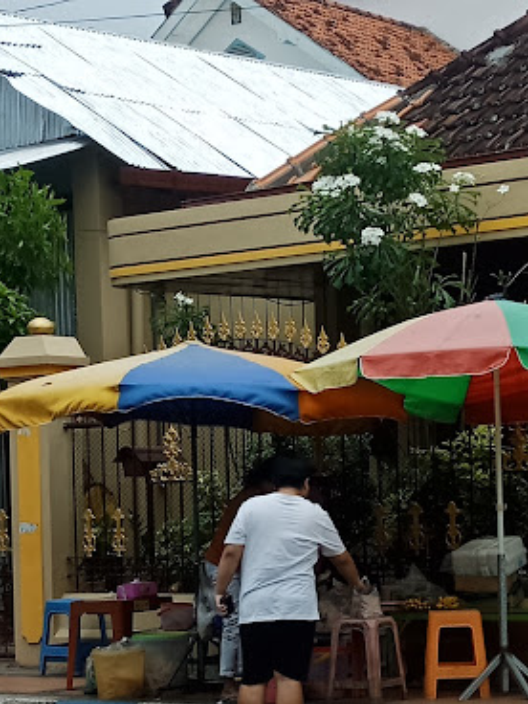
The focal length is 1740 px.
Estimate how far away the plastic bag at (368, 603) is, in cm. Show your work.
Edge pixels: (374, 587), (374, 618)
True size: about 17.4 cm
Apparent size = 618 - 587 = 31 px
Distance = focal length * true size / apparent size = 1740 * 17.4 / 31 = 976.6 cm
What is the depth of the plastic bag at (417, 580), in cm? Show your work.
Edge pixels: (381, 592), (445, 592)
True size: about 38.7 cm
Apparent size = 445 - 381 = 64 px
Distance = focal length * true size / apparent size = 1740 * 38.7 / 64 = 1052.2 cm
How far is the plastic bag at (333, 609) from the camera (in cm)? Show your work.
Edge pixels: (333, 580), (333, 627)
True size: about 26.4 cm
Apparent size = 627 - 580 = 47 px
Distance = focal length * true size / apparent size = 1740 * 26.4 / 47 = 977.4 cm
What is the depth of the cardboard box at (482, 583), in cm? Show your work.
Edge pixels: (453, 586), (519, 584)
True size: about 39.4 cm
Apparent size = sqrt((519 - 453)^2 + (586 - 584)^2) = 66 px
Distance = focal length * true size / apparent size = 1740 * 39.4 / 66 = 1038.7 cm
